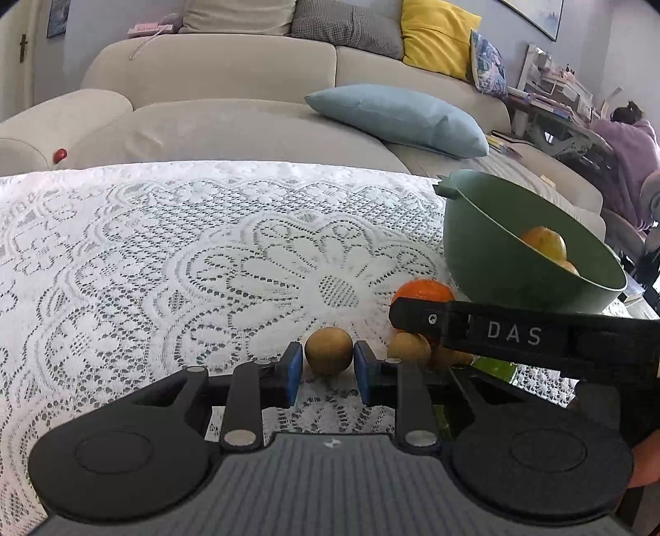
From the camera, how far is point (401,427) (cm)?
It's 6.5 cm away.
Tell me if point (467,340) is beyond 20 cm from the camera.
no
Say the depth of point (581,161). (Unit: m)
1.189 m from the camera.
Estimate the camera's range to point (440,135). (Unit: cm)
About 63.3 cm.
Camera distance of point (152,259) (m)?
Close to 0.215 m.
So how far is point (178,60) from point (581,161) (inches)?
roughly 77.4 in
